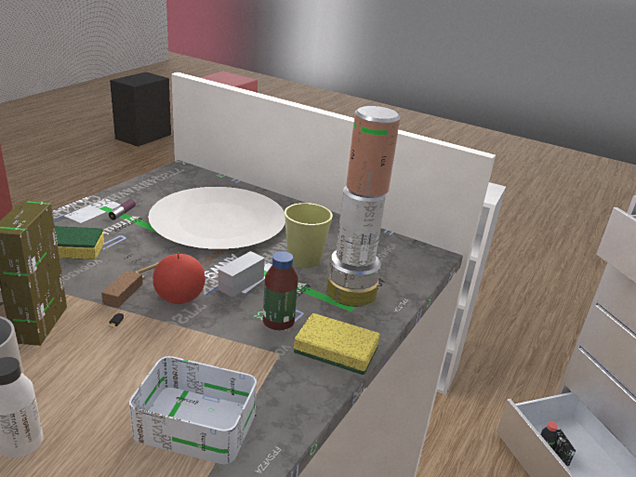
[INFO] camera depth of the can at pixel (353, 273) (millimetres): 940
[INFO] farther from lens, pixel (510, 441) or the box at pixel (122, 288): pixel (510, 441)
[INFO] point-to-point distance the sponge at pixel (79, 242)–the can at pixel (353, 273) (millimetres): 475
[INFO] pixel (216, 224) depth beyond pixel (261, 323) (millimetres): 257
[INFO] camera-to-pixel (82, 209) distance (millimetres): 1190
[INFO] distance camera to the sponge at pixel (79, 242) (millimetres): 1024
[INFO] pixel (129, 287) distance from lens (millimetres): 941
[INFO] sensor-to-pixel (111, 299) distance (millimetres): 918
